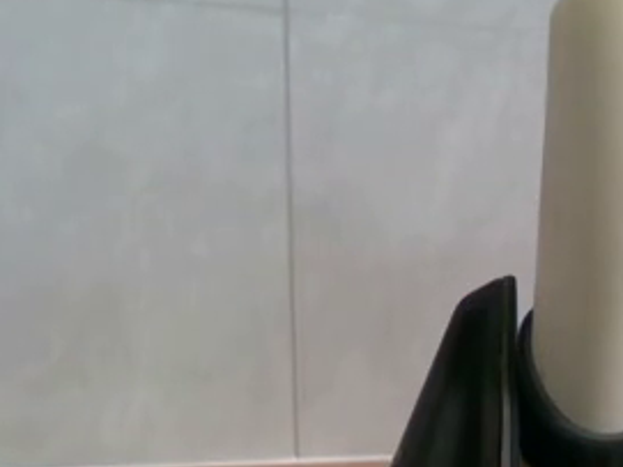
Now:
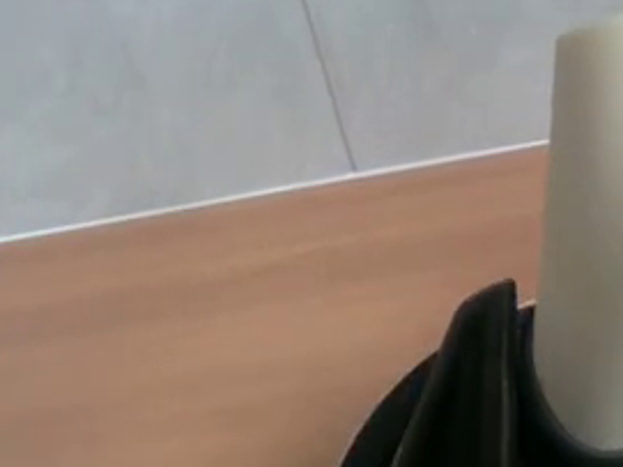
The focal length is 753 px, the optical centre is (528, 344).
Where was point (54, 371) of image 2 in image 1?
out of view
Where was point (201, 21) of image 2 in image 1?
[199, 322]
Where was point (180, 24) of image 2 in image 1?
[180, 321]
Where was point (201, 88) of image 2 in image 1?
[179, 370]
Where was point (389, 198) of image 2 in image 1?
out of view
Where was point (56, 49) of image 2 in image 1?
[61, 323]
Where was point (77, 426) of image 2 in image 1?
out of view
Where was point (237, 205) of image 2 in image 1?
out of view
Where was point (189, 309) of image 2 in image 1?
out of view
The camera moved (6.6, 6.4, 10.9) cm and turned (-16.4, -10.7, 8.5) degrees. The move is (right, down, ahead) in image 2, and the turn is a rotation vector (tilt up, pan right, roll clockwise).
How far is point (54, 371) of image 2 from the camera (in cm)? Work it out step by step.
In image 1: out of view, so can't triangulate
Depth ≈ 48.3 cm
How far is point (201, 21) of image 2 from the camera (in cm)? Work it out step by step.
In image 1: (199, 322)
Lens distortion: small
With the camera's turn undone = (199, 322) rotated by (16.4, 10.7, -8.5) degrees = (331, 146)
Disparity in x = 331 - 201 = 130 px
Pixels from centre = 331 - 528 = -197 px
Depth = (focal length · move right - pixels from centre · move ahead) / disparity = (753 · 6.6 - (-197) · 10.9) / 130 = (4969.8 - (-2147.3)) / 130 = 7117.1 / 130 = 54.7 cm
